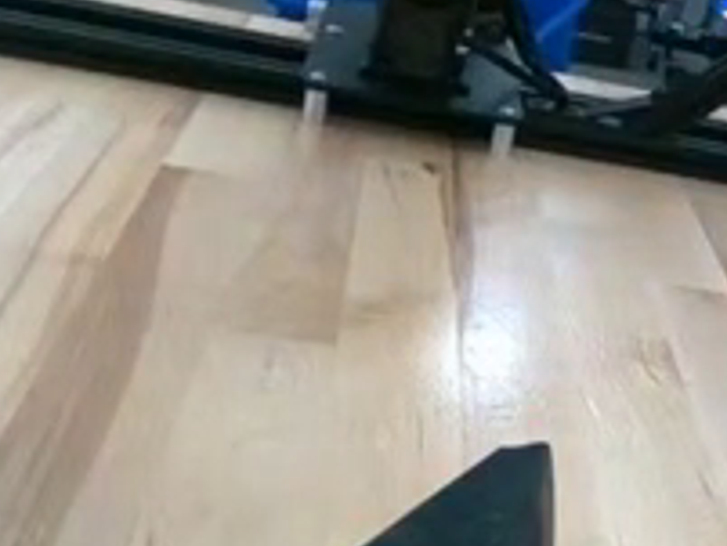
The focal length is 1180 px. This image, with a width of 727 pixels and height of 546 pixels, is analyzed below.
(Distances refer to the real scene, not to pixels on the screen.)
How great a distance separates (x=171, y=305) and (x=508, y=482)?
38.4cm

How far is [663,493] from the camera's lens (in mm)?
393

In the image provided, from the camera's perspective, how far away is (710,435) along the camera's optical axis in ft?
1.41

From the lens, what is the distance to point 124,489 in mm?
368

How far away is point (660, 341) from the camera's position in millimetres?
499

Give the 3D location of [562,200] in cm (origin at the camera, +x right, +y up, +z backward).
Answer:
(10.9, 3.9, -63.3)

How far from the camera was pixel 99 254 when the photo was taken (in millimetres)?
500

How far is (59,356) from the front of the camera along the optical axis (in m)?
0.43

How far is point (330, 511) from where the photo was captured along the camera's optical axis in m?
0.37

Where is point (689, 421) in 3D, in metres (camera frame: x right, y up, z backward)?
(0.126, -0.058, -0.441)

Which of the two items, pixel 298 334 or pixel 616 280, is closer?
pixel 298 334

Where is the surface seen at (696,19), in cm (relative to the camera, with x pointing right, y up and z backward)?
(102.3, 78.8, -352.0)

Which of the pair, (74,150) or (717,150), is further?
(717,150)

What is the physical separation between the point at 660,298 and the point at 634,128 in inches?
7.94

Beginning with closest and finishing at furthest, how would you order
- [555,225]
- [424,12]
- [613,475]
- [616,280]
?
[613,475], [616,280], [555,225], [424,12]

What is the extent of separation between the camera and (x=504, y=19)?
70.6cm

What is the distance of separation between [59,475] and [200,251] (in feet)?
0.53

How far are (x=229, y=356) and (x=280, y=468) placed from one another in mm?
70

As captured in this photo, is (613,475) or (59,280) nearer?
(613,475)

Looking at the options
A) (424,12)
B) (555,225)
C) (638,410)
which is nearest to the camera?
(638,410)

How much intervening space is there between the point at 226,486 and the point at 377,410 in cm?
6.8

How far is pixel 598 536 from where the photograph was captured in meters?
0.37

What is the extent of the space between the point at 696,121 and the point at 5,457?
47.5 centimetres
